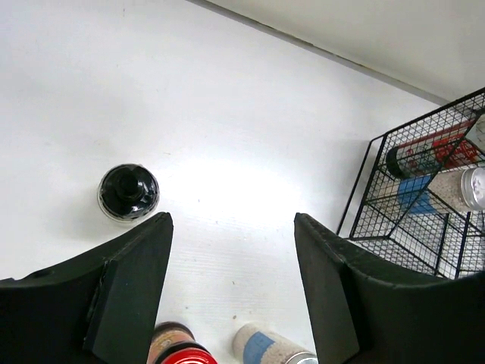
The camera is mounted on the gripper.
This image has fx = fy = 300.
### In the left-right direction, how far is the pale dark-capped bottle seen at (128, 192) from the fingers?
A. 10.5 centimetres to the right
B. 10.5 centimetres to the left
B

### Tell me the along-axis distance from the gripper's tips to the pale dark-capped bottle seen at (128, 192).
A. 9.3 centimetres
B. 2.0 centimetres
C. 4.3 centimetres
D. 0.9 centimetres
A

